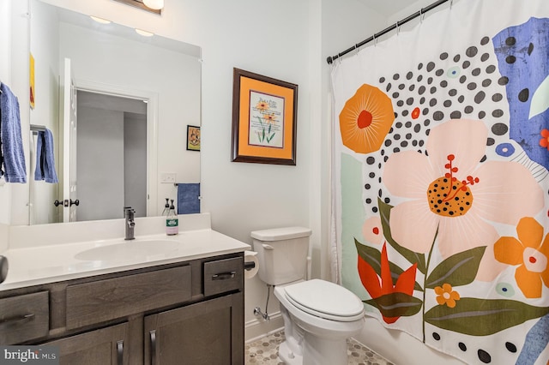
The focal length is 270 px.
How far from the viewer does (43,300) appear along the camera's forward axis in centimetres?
88

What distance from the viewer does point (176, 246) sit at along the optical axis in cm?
138

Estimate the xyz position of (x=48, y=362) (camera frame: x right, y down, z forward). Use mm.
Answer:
(-748, 594, 899)

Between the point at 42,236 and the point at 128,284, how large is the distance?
0.60m

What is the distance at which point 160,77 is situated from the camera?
160cm

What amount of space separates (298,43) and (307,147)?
0.82 meters

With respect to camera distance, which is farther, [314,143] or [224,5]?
[314,143]

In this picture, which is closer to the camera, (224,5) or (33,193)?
(33,193)

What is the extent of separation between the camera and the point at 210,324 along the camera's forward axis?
1221 millimetres

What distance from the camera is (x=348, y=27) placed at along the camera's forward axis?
7.38 feet

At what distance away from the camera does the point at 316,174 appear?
7.11 ft

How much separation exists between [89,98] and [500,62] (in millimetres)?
1996

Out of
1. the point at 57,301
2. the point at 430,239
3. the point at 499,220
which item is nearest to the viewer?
the point at 57,301

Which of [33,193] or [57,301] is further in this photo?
[33,193]

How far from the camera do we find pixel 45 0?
1.32 metres

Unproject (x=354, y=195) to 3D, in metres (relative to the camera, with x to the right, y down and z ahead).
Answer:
(0.56, 0.09, 1.91)

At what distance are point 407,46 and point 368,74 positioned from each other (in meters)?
0.28

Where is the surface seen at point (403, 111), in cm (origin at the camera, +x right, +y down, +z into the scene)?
(78, -42, 163)

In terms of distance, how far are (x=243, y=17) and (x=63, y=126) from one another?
1303mm

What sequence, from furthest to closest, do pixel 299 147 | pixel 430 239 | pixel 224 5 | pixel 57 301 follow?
1. pixel 299 147
2. pixel 224 5
3. pixel 430 239
4. pixel 57 301

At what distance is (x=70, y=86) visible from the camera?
54.0 inches

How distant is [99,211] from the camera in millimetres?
1422

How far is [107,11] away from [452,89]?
1.86 metres
